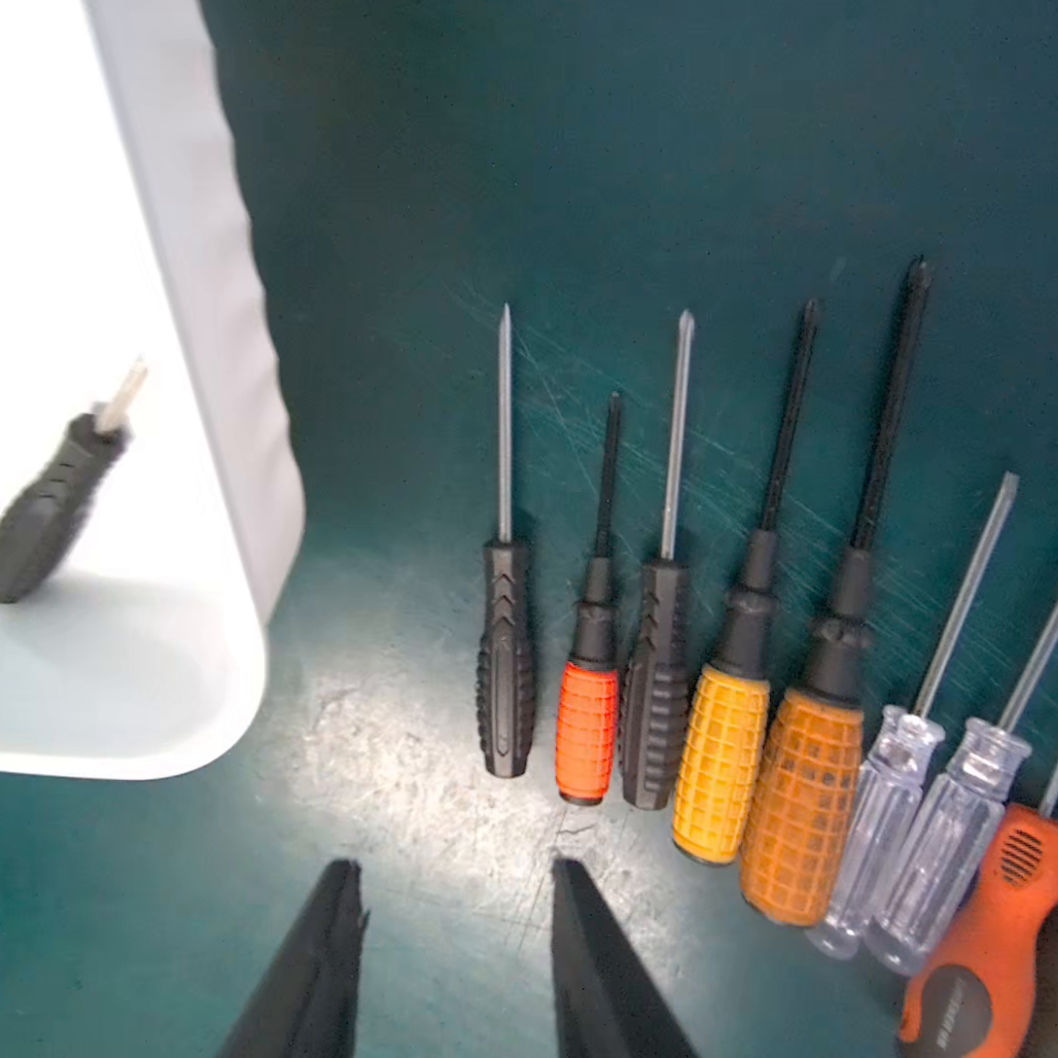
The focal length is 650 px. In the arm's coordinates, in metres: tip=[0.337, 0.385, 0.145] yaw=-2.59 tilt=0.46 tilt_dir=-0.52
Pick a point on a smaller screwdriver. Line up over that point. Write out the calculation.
Smaller screwdriver: pixel (586, 697)
Where the gripper would land: (540, 696)
Error right in the picture ≈ 0.015 m
Error up in the picture ≈ 0.003 m
Picture right, in the arm's axes = (cos(yaw), sin(yaw)) = (cos(-2.59), sin(-2.59)) = (-0.852, -0.524)
Picture up, in the arm's axes = (-sin(yaw), cos(yaw)) = (0.524, -0.852)
Move = error right × picture right + error up × picture up = 0.015 × (-0.852, -0.524) + 0.003 × (0.524, -0.852) = (-0.011, -0.010) m
Target = tip + move = (0.337, 0.385) + (-0.011, -0.010) = (0.326, 0.375) m
Length of the move = √((-0.011)² + (-0.010)²) = 0.015 m
Already lined up (within 0.02 m)? 0.015 < 0.02, so yes
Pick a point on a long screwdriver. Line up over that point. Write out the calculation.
Long screwdriver: pixel (735, 688)
Where the gripper would land: (540, 696)
Error right in the picture ≈ 0.058 m
Error up in the picture ≈ 0.008 m
Picture right, in the arm's axes = (cos(yaw), sin(yaw)) = (cos(-2.59), sin(-2.59)) = (-0.852, -0.524)
Picture up, in the arm's axes = (-sin(yaw), cos(yaw)) = (0.524, -0.852)
Move = error right × picture right + error up × picture up = 0.058 × (-0.852, -0.524) + 0.008 × (0.524, -0.852) = (-0.045, -0.037) m
Target = tip + move = (0.337, 0.385) + (-0.045, -0.037) = (0.292, 0.348) m
Length of the move = √((-0.045)² + (-0.037)²) = 0.058 m
Already lined up (within 0.02 m)? 0.058 ≥ 0.02, so no
